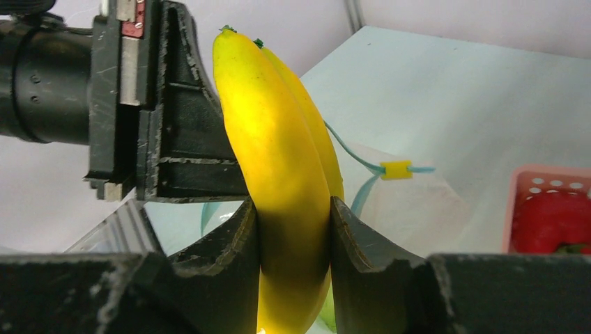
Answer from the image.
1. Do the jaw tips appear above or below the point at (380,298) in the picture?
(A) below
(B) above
B
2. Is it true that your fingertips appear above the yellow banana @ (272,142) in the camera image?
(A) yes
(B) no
B
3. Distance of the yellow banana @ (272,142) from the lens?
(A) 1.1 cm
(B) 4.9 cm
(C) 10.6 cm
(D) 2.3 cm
C
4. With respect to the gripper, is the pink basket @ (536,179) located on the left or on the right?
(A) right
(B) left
A
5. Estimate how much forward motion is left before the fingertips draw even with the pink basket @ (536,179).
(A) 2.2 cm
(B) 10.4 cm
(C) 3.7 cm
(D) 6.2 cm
B
